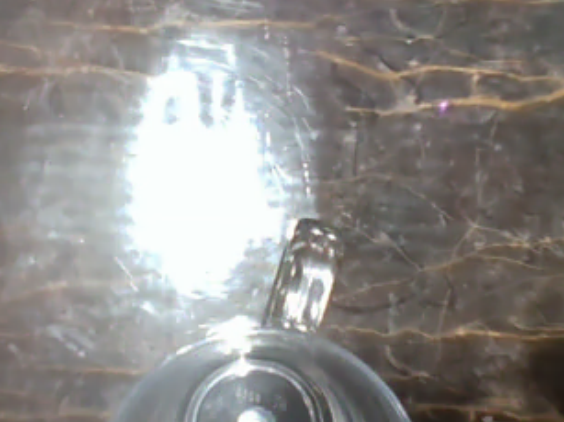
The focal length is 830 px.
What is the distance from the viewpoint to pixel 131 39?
364 millimetres

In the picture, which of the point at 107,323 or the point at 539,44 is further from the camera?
the point at 539,44

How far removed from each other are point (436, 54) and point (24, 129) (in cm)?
18.2

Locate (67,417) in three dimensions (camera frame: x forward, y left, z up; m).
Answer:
(0.347, 0.091, -0.088)

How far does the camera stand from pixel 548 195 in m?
0.369

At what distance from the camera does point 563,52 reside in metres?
0.376

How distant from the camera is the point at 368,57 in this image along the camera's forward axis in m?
0.370

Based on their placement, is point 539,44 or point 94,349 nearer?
point 94,349

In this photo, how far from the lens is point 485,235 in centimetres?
36.6

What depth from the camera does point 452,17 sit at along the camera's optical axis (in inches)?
14.74

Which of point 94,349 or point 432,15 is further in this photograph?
point 432,15

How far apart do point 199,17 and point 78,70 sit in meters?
0.057

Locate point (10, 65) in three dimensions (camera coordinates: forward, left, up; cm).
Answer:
(36.0, 11.7, 6.3)

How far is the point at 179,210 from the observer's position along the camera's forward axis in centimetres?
35.8

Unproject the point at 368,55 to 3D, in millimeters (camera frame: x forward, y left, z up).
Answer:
(370, -38, 68)

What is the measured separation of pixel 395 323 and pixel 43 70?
0.187 meters

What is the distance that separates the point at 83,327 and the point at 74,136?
8.2 cm

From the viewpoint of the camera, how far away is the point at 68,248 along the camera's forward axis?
35.4cm

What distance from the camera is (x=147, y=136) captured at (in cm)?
36.1

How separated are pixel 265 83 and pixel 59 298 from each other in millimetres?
128

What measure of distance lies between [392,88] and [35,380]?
199 mm
